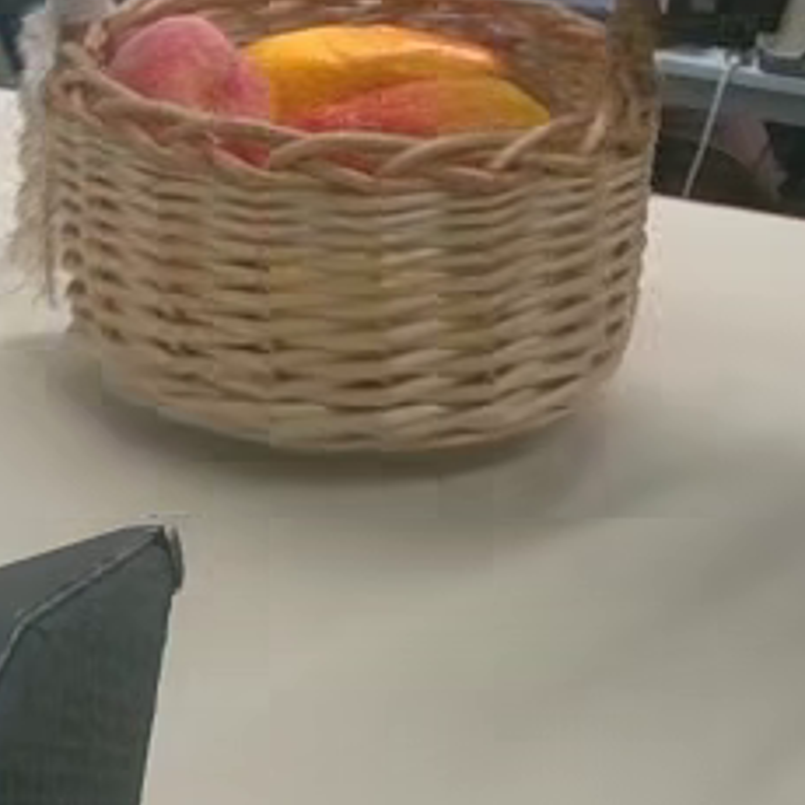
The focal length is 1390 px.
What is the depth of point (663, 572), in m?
0.40
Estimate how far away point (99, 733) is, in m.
0.08
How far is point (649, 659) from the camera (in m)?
0.36
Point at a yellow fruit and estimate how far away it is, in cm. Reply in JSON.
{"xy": [334, 61], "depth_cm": 48.6}
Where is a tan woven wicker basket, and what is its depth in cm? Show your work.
Location: (288, 288)
Endpoints: (51, 15), (653, 83)
Size in pixels = sqrt((653 - 51)^2 + (83 - 15)^2) = 606 px
Actual size: about 17.9 cm
Depth = focal length * actual size / size in pixels = 1390 * 17.9 / 606 = 41.1 cm
